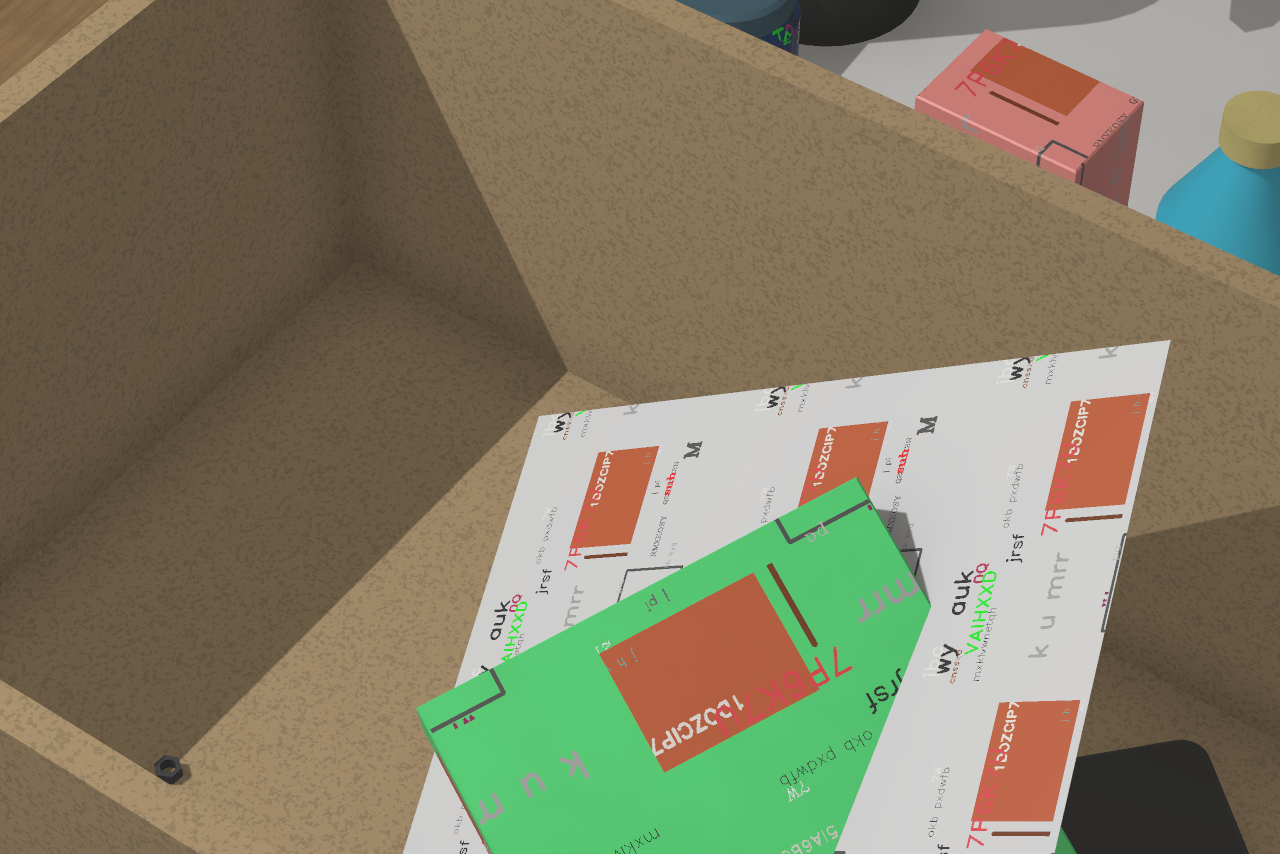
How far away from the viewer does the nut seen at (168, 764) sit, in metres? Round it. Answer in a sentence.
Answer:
I'd estimate 1.2 metres.
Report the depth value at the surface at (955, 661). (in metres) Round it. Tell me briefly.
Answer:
1.1 metres or so.
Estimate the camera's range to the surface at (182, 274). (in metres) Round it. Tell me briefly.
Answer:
1.3 metres, roughly.
